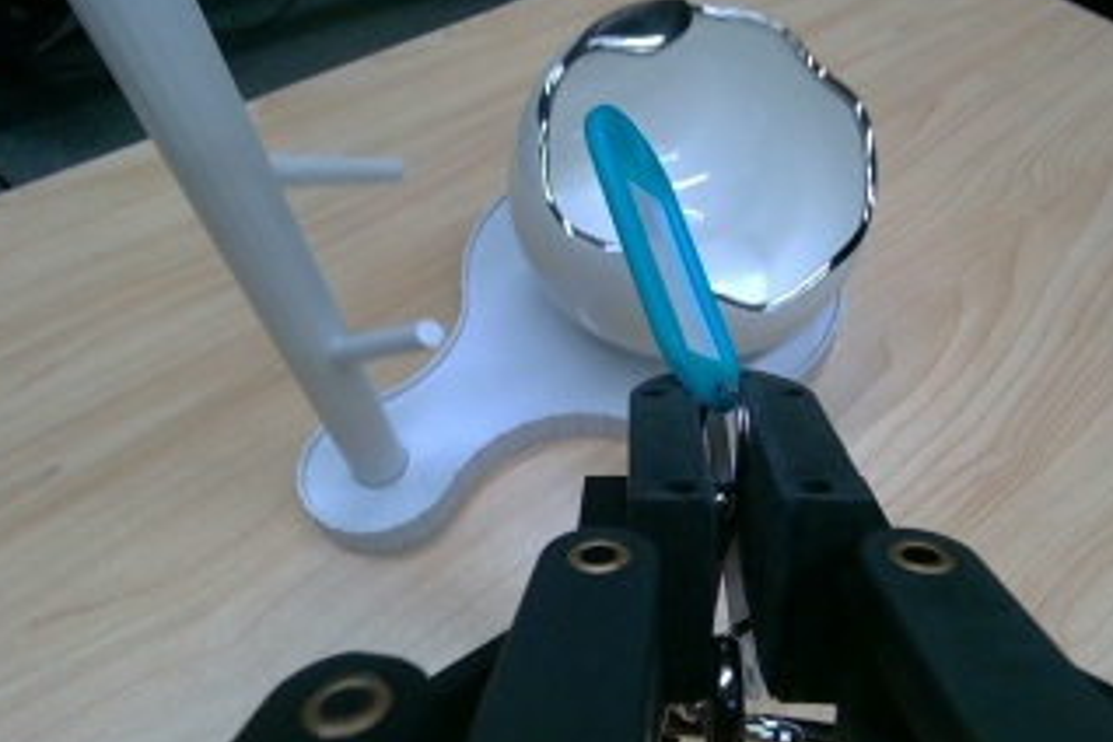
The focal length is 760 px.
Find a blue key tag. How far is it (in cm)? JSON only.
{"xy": [698, 365], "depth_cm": 11.3}
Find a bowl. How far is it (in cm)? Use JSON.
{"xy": [757, 127], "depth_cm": 32.4}
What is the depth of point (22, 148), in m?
1.355
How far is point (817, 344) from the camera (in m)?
0.314
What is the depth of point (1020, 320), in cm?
34.2
